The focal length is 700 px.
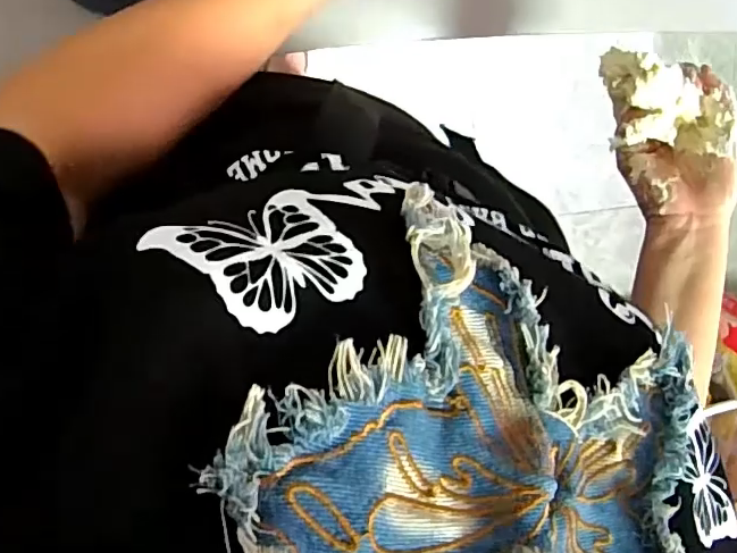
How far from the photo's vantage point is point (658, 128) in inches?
17.80

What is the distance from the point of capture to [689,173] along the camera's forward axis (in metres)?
0.45

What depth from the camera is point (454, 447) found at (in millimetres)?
188

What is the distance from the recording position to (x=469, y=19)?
629mm

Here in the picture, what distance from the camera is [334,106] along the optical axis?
1.143 feet

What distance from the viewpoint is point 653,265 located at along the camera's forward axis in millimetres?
445

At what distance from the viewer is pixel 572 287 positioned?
257 mm
